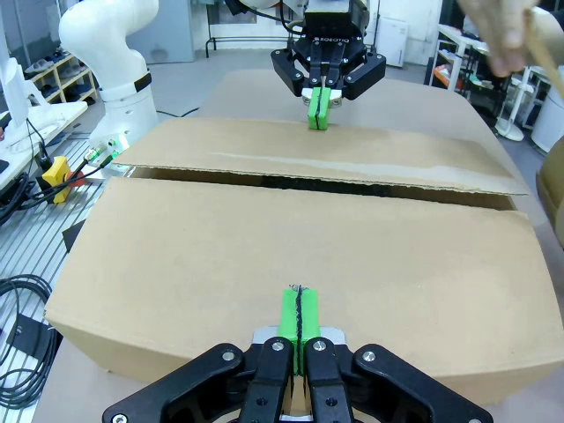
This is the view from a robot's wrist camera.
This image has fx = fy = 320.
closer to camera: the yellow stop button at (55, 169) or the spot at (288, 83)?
The spot at (288, 83) is nearer.
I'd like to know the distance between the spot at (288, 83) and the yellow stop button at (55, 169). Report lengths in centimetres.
It comes to 56.1 centimeters.
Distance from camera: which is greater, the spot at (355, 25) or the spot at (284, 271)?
Farther: the spot at (355, 25)
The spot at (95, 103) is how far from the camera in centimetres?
That's 270.8 centimeters.
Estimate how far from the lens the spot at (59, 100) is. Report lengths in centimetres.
The depth is 237.1 centimeters.
